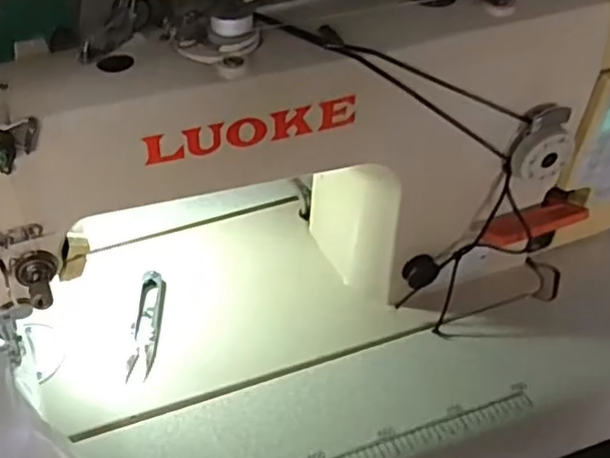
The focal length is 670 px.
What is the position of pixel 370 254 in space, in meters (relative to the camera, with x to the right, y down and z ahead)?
(0.047, 0.020, 0.527)

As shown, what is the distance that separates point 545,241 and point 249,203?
25.3cm

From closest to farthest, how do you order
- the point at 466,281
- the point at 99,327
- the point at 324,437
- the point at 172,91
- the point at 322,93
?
the point at 172,91 → the point at 322,93 → the point at 324,437 → the point at 99,327 → the point at 466,281

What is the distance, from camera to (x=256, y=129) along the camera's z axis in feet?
1.284

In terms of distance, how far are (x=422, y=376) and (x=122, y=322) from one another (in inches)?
8.96

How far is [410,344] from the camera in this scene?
51.7cm

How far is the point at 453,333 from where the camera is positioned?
20.63 inches

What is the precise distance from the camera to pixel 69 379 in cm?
47.3

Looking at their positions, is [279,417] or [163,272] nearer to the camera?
[279,417]

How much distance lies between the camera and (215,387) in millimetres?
480

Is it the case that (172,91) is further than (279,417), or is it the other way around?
(279,417)

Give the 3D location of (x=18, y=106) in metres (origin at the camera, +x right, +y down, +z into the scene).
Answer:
(-0.151, -0.065, 0.339)

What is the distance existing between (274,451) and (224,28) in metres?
0.267

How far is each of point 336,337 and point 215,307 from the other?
0.098 meters

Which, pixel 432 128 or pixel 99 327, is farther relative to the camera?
pixel 99 327

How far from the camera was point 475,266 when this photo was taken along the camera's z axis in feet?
1.831

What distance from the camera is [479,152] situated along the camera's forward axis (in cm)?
49.3

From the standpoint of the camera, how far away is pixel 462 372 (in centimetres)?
50.2

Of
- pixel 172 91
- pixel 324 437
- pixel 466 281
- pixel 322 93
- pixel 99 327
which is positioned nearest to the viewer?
pixel 172 91

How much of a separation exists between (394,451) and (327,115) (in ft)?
0.724

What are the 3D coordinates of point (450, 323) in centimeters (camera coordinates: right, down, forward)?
(10.8, 7.2, 53.4)

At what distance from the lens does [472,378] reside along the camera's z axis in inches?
19.62

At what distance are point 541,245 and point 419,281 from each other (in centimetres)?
13.0
